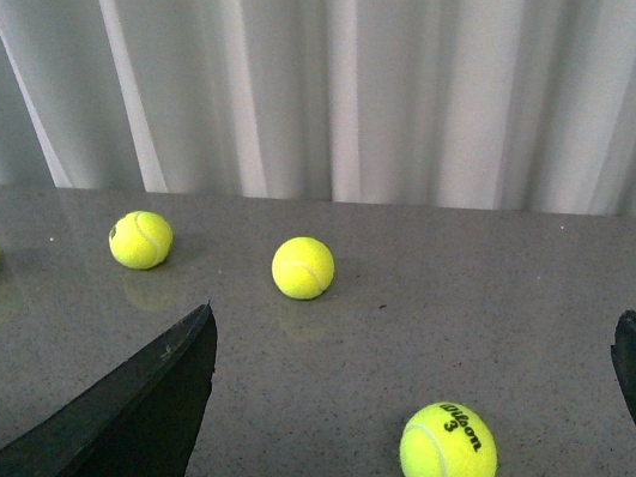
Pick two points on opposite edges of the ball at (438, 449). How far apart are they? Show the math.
Real size ≈ 6.6 cm
Edge pixels: (400, 449), (495, 449)
Apparent size = 495 − 400 = 95 px
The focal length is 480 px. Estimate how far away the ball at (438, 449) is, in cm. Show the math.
Depth = focal length × real size / apparent size = 480 × 6.6 / 95 = 33.3 cm
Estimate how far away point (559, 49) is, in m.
0.631
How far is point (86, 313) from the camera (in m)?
0.506
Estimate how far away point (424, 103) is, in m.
0.674
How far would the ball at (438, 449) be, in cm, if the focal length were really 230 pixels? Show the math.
Depth = focal length × real size / apparent size = 230 × 6.6 / 95 = 16.0 cm
